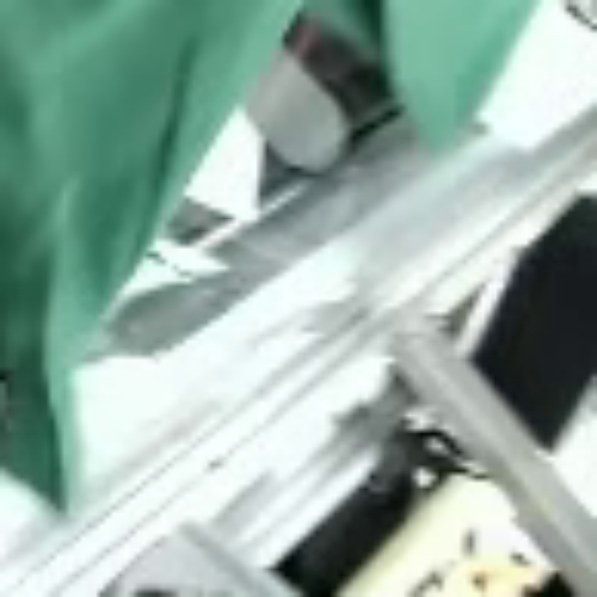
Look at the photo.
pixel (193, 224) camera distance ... 476 mm.
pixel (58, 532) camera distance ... 521 mm.
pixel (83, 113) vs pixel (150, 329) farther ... Pixel (150, 329).
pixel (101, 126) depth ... 232 mm.
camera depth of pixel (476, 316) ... 816 mm.
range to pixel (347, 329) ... 675 mm.
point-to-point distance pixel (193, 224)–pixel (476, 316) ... 366 mm.
